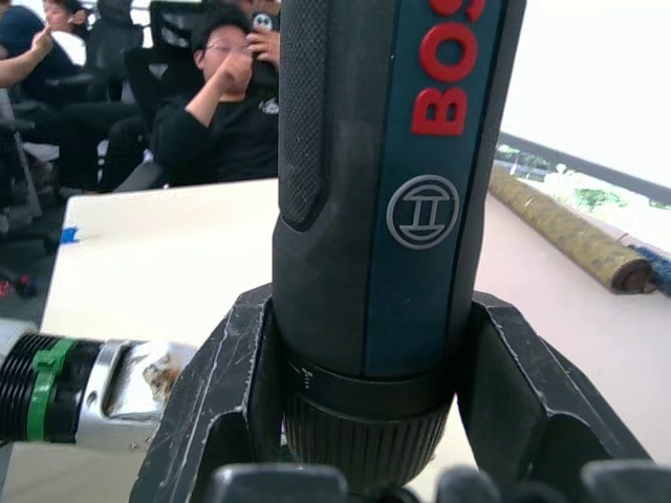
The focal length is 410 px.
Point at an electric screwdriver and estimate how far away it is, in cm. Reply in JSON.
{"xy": [394, 84], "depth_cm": 5.6}
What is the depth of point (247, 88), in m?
1.111
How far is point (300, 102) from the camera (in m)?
0.061
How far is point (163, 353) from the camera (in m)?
0.220
